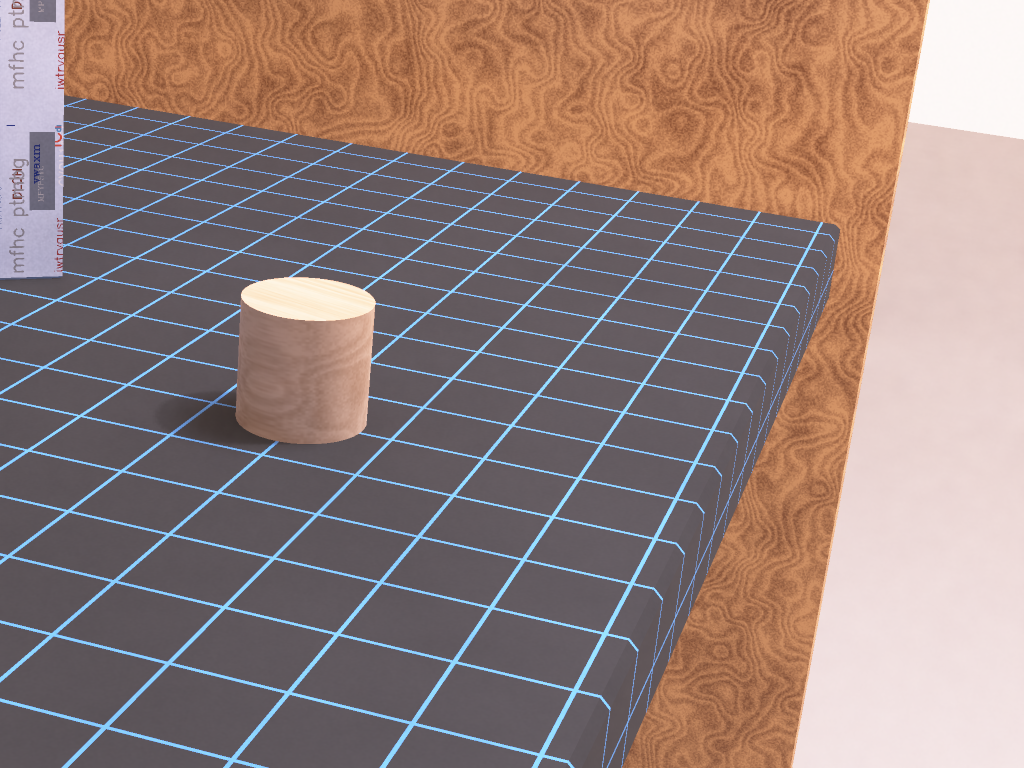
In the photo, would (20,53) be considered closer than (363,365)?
No

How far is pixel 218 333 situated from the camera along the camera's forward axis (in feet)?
1.53

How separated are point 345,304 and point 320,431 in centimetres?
3.0

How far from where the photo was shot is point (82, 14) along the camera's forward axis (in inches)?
33.17

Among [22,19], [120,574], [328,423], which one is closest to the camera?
[120,574]

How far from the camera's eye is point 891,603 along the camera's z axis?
203.5cm

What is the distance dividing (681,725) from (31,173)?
50.1 cm

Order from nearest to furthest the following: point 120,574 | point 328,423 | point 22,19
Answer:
point 120,574
point 328,423
point 22,19

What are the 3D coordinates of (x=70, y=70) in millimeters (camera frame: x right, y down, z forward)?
(-213, -151, 854)

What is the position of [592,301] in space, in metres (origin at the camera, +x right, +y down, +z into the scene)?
(0.024, -0.024, 0.523)

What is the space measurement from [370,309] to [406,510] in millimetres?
53

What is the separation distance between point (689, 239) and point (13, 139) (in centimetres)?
22.9

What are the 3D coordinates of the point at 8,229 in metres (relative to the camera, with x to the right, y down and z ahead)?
(-0.138, -0.042, 0.484)

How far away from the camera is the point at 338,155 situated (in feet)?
2.16

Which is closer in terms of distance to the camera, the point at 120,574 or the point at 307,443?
the point at 120,574

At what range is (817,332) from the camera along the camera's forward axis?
79.0 cm

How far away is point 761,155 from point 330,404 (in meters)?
0.41

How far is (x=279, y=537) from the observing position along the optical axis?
1.176 feet

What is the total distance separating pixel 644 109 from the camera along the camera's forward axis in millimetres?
780

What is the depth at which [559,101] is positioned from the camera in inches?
31.09

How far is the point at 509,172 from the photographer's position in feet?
2.16

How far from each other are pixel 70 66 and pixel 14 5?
15.84 inches

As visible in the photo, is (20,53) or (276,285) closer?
(276,285)
